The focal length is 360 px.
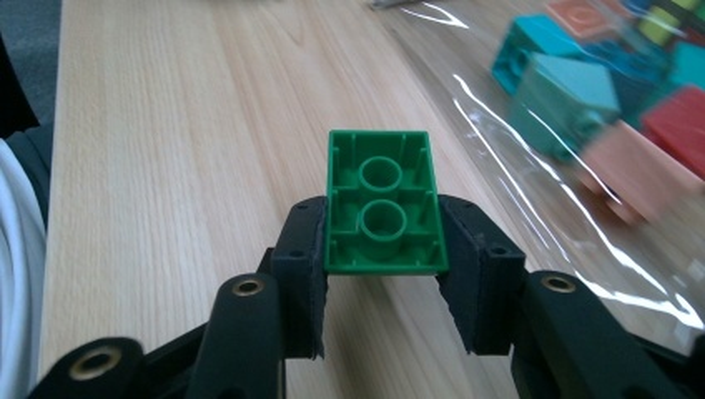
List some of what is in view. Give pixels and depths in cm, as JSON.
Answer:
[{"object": "green brick", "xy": [383, 203], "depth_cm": 8.9}]

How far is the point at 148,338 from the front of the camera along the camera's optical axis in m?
0.12

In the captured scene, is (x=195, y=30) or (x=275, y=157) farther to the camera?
(x=195, y=30)

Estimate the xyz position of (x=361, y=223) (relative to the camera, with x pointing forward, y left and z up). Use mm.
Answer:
(84, -2, -5)

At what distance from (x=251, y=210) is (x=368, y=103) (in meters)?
0.08

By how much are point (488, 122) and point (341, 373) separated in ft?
0.44

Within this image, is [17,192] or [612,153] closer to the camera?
[612,153]

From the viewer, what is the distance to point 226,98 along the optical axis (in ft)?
0.59

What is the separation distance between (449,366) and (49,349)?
12.7 centimetres

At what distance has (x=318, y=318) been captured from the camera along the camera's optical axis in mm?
76

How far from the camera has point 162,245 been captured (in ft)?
0.44

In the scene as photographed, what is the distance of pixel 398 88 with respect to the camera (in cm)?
18.8

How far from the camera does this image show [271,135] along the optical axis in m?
0.17

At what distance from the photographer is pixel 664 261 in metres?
0.14

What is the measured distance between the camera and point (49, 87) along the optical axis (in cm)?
113.7

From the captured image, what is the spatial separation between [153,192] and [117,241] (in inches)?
0.94

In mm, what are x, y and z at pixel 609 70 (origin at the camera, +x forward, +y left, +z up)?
(157, -113, 57)

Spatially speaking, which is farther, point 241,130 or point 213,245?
point 241,130
